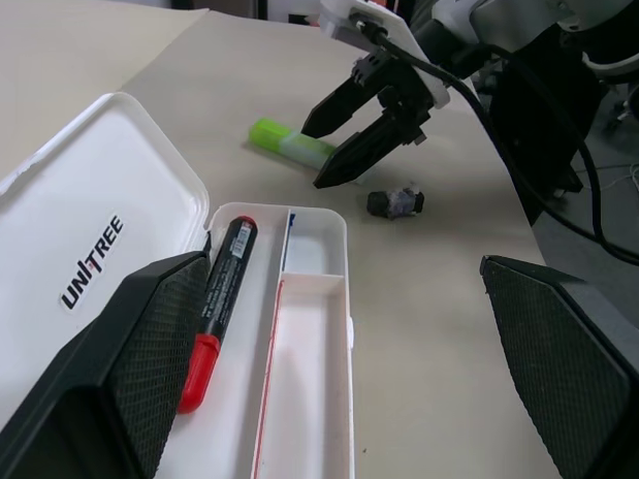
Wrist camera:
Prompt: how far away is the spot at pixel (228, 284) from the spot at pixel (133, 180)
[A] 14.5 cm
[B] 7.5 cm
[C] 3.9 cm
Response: B

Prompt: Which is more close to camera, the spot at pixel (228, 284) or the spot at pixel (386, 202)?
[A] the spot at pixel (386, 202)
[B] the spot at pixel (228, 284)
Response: B

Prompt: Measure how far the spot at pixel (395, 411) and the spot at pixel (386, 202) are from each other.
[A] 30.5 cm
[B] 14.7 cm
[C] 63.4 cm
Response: B

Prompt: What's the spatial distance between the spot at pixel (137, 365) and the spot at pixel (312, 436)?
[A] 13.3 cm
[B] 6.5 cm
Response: A

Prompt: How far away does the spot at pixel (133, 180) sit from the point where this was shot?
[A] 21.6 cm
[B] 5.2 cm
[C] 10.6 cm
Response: A

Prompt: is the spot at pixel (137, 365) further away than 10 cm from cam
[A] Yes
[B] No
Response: B

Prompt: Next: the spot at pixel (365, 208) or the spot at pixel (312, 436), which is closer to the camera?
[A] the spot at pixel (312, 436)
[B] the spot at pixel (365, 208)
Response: A

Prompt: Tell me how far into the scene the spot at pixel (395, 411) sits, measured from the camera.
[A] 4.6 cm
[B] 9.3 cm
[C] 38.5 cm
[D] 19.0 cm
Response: D

